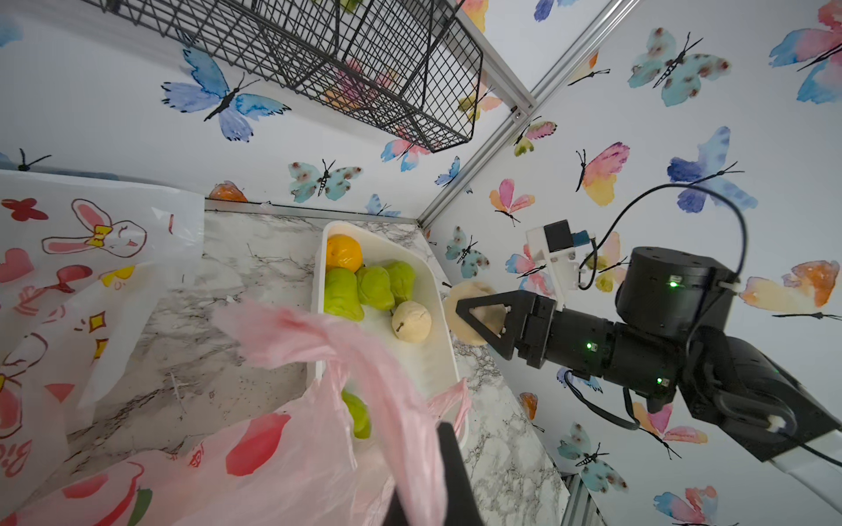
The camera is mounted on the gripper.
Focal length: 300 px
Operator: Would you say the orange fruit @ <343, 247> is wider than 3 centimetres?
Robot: yes
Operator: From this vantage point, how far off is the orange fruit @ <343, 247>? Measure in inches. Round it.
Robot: roughly 19 inches
